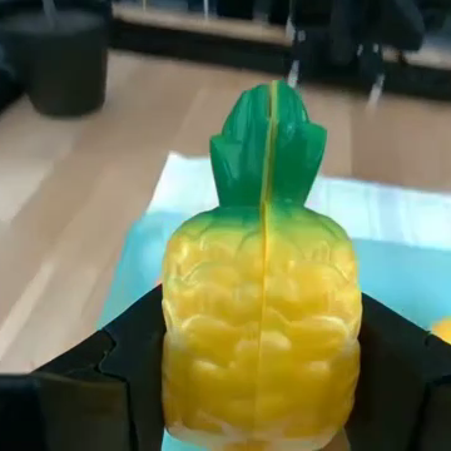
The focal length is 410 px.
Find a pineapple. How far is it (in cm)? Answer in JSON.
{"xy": [261, 292], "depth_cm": 7.0}
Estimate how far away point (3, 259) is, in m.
0.305
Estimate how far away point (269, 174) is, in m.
0.080
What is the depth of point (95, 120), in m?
0.447
